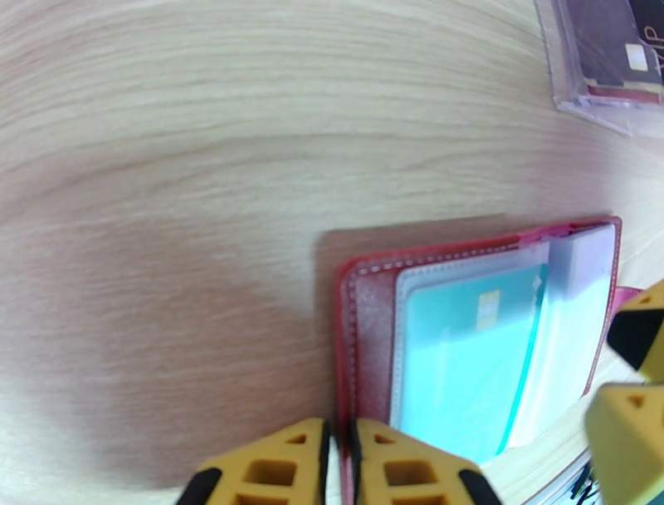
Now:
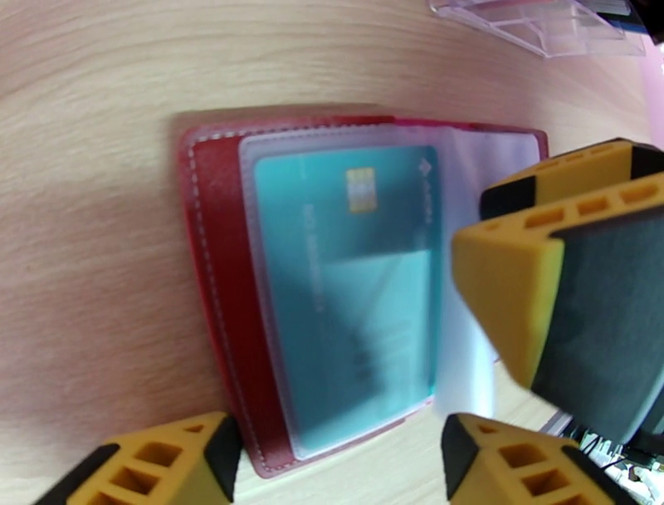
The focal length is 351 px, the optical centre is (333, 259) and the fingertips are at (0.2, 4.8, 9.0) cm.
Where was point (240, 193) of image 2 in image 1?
[393, 322]
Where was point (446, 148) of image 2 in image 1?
[553, 259]
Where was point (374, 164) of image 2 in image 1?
[501, 286]
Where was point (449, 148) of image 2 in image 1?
[554, 258]
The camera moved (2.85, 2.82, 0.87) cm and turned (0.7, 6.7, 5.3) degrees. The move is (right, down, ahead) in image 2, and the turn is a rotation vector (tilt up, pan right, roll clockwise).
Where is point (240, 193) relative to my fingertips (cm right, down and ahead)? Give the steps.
In image 1: (393, 322)
Lens distortion: small
Without the rotation = (393, 322) rotated by (-0.7, -6.7, -5.3) degrees = (357, 322)
Parallax in y = 322 - 193 = 129 px
Pixels from centre = 322 - 259 = 63 px
Depth = (focal length * move down - pixels from centre * move ahead) / parallax = (351 * 2.82 - 63 * 0.87) / 129 = (989.82 - 54.81) / 129 = 935.01 / 129 = 7.2 cm
Right of the camera = (x - centre x) * depth / focal length = (240 - 333) * 7.2 / 351 = -1.9 cm
Down from the camera = (y - centre y) * depth / focal length = (193 - 259) * 7.2 / 351 = -1.4 cm
From the fingertips = (right, down, depth) - fingertips = (-1.9, -1.4, 7.2) - (0.2, 4.8, 9.0) = (-2.1, -6.2, -1.8) cm
Would closing now pinch that exact spot? no
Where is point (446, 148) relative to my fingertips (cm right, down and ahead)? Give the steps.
In image 1: (553, 259)
Lens distortion: small
Without the rotation = (553, 259) rotated by (-0.7, -6.7, -5.3) degrees = (499, 246)
Parallax in y = 246 - 148 = 98 px
Pixels from centre = 246 - 259 = -13 px
Depth = (focal length * move down - pixels from centre * move ahead) / parallax = (351 * 2.82 - (-13) * 0.87) / 98 = (989.82 - (-11.31)) / 98 = 1001.13 / 98 = 10.2 cm
Right of the camera ~ 3.6 cm
Down from the camera ~ -3.5 cm
From the fingertips = (right, down, depth) - fingertips = (3.6, -3.5, 10.2) - (0.2, 4.8, 9.0) = (3.4, -8.3, 1.2) cm
Would closing now pinch that exact spot? no
